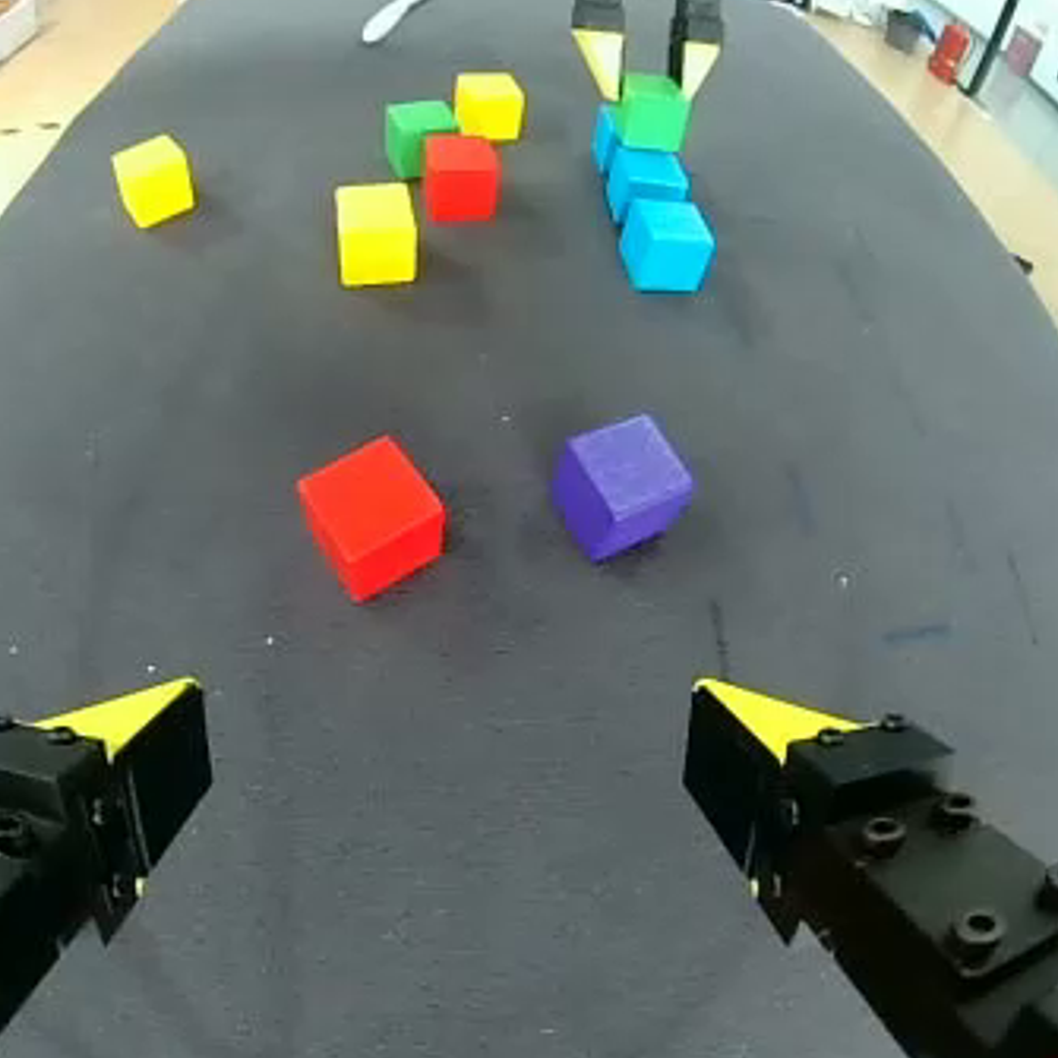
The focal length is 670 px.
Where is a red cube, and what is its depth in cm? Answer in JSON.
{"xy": [371, 510], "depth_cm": 17.7}
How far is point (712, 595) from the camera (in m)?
0.202
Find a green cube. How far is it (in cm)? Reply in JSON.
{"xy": [412, 118], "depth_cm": 29.7}
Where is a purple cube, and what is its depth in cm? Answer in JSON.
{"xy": [623, 481], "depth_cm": 18.8}
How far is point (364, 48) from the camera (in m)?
0.409
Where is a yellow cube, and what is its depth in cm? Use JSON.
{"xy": [153, 172], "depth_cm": 26.5}
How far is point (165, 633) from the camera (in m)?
0.182
